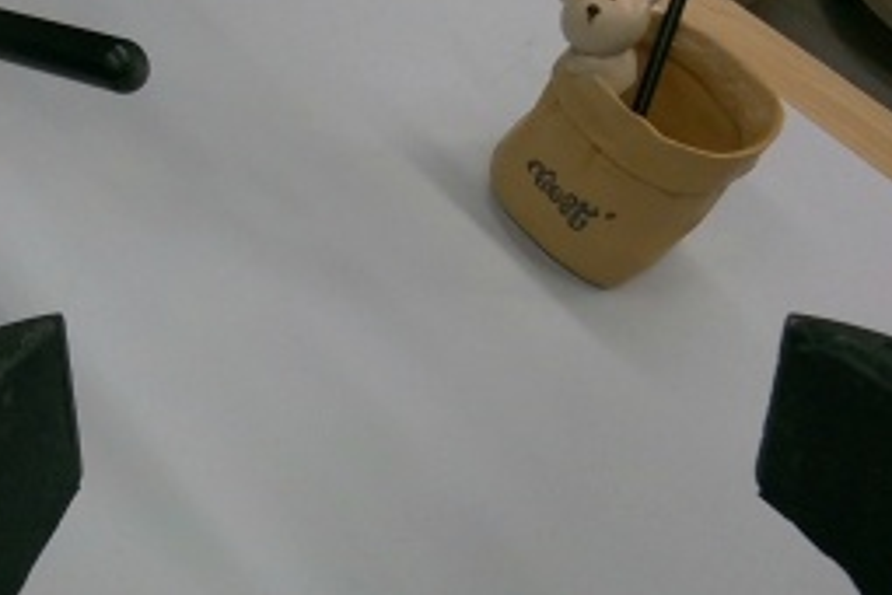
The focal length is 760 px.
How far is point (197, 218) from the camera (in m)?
0.29
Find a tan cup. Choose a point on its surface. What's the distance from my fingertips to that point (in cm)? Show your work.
Where the fingertips would meet: pixel (408, 340), depth ≈ 11.2 cm
Tan cup: pixel (610, 180), depth ≈ 26.3 cm
Forward = object depth - fingertip depth = 26.3 - 11.2 = 15.1 cm
Right of the fingertips ≈ 8.2 cm
Down from the fingertips ≈ -4.7 cm
Distance = √(forward² + right² + down²) = √(15.1² + 8.2² + (-4.7)²) = 17.8 cm
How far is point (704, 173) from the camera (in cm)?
24.8
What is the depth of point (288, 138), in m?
0.32
